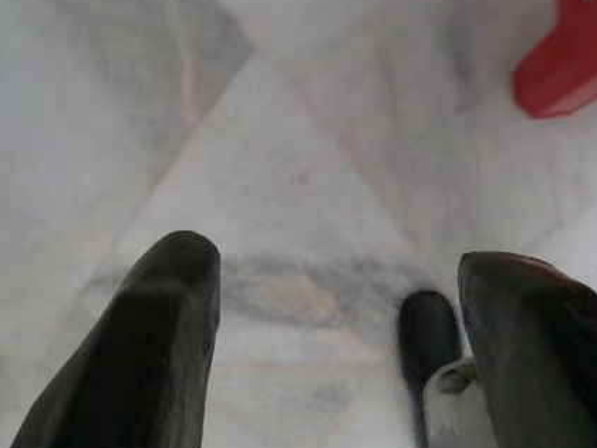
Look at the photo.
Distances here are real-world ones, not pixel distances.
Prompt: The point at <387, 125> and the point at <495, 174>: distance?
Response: 12.7 cm

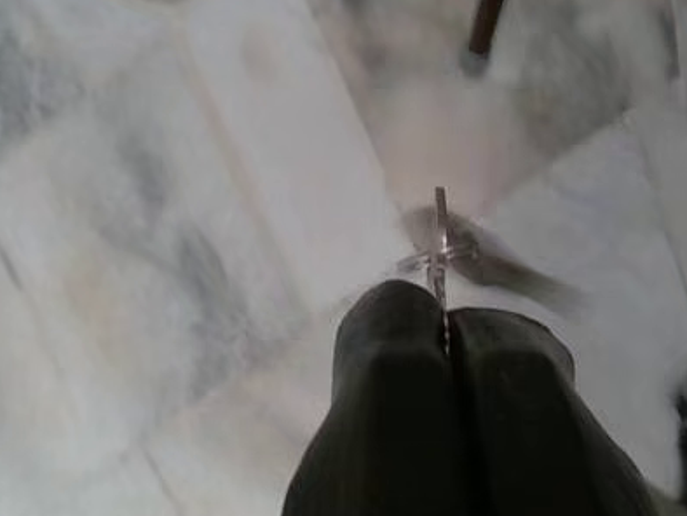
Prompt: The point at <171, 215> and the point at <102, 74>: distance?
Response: 14.3 cm

